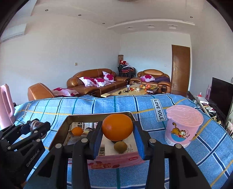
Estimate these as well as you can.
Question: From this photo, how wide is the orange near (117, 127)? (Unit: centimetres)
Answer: 3.9 cm

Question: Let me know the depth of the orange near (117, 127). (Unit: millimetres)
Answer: 102 mm

